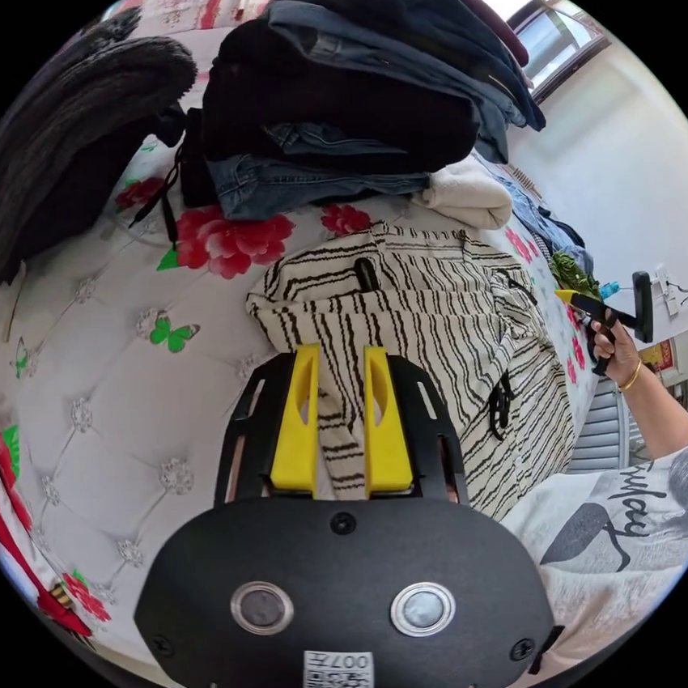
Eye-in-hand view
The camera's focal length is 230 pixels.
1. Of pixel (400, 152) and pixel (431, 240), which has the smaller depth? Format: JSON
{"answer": "pixel (400, 152)"}
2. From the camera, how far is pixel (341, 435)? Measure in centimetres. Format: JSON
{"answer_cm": 20.3}
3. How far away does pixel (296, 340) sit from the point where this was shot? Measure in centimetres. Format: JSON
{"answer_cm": 22.0}
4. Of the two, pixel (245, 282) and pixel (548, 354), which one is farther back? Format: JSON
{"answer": "pixel (548, 354)"}
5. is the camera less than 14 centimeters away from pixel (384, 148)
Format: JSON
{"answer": false}
